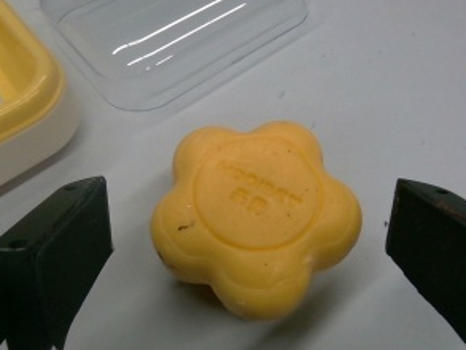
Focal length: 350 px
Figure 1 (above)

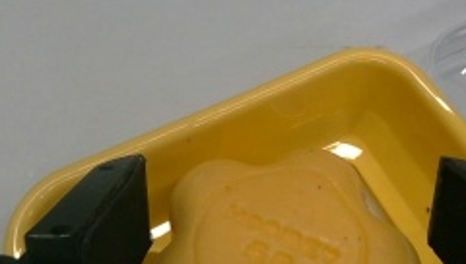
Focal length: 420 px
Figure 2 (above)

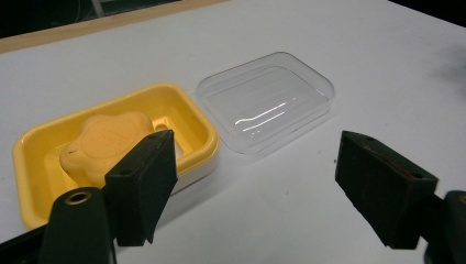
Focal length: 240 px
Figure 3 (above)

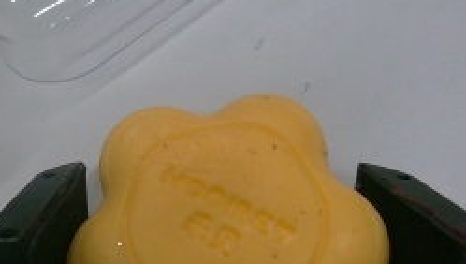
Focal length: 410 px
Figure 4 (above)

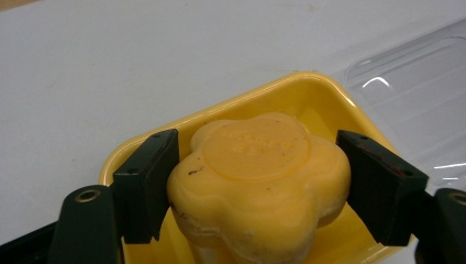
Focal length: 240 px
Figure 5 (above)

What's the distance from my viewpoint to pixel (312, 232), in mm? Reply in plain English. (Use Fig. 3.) Estimated at 170 millimeters.
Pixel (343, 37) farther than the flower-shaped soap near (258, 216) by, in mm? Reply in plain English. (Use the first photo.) That's about 90 millimeters.
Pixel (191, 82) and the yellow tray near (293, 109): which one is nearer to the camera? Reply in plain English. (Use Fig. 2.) Going with the yellow tray near (293, 109).
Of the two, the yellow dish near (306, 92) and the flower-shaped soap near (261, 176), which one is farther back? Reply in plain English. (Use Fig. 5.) Farther: the yellow dish
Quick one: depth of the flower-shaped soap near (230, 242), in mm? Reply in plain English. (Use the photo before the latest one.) The flower-shaped soap near (230, 242) sits about 64 millimeters away.
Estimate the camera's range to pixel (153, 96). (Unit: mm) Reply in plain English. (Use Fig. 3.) Close to 213 millimeters.
